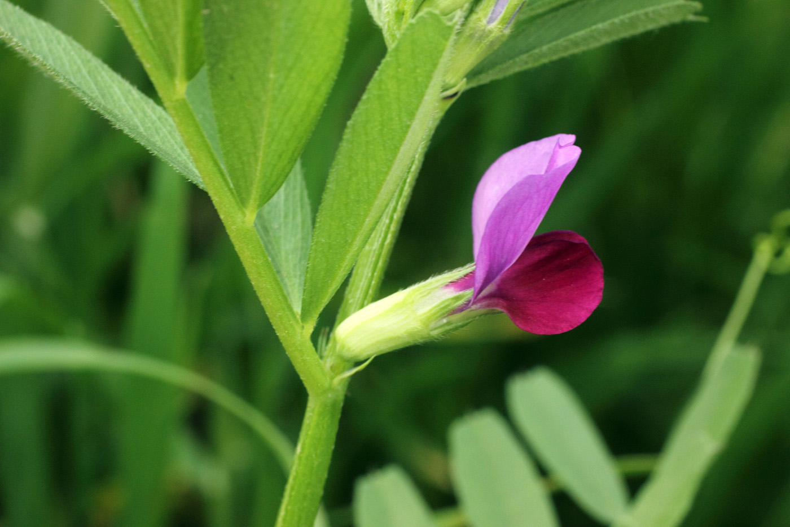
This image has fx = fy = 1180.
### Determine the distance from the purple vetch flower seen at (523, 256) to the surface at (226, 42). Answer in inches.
1.2 inches

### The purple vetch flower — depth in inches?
3.7 inches

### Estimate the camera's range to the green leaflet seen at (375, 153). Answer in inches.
3.5 inches

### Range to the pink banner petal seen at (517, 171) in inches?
3.6 inches

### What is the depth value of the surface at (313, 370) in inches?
3.7 inches

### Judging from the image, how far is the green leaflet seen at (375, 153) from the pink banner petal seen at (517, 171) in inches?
0.5 inches

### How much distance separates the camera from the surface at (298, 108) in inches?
3.4 inches

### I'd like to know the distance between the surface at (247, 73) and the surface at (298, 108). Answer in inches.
0.2 inches

